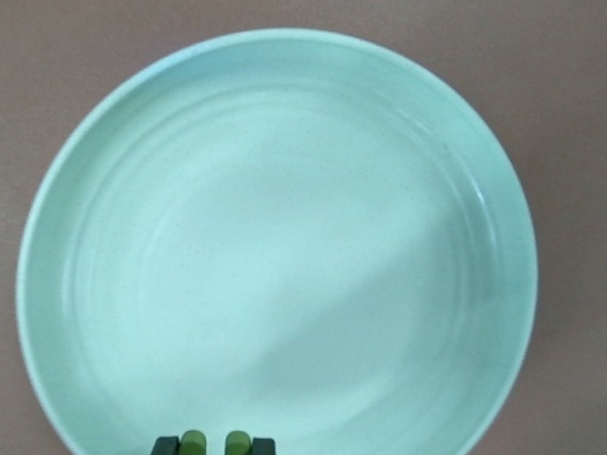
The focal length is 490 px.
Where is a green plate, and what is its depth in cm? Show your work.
Position in the image: (278, 245)
Edges: (26, 230), (534, 303)
Size in pixels = sqrt((534 - 26)**2 + (303 - 230)**2) = 513 px
Real size ~ 19.3 cm
Distance = focal length * real size / size in pixels = 490 * 19.3 / 513 = 18.4 cm
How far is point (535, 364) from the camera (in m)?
0.227
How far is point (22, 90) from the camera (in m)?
0.185
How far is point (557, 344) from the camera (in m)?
0.226
